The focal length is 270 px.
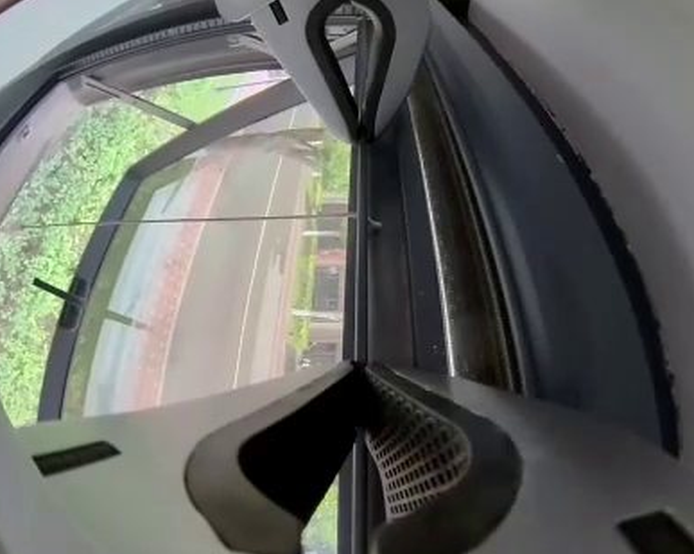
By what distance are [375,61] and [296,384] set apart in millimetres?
168

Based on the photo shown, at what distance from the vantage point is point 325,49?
0.123 metres

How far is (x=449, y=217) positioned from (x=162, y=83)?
667 millimetres

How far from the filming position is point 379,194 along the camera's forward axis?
14.3cm

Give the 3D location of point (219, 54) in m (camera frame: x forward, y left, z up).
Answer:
(0.374, 0.246, 0.402)

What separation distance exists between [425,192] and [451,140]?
4.1cm

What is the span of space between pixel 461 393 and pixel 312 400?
47 millimetres

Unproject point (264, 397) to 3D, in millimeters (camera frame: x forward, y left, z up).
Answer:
(81, 25, -38)

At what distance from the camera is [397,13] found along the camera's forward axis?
99mm

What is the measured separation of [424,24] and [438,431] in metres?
0.181

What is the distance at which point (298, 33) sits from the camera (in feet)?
0.361

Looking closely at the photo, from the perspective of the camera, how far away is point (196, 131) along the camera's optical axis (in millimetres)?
494

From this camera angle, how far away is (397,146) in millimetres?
148

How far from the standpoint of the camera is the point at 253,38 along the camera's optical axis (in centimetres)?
33.1

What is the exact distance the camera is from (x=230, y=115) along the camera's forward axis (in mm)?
469

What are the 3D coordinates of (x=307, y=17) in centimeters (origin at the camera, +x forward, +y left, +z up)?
(10.3, 2.3, 13.5)

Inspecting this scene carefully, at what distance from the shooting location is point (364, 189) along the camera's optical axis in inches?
5.57

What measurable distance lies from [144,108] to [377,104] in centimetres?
62.2
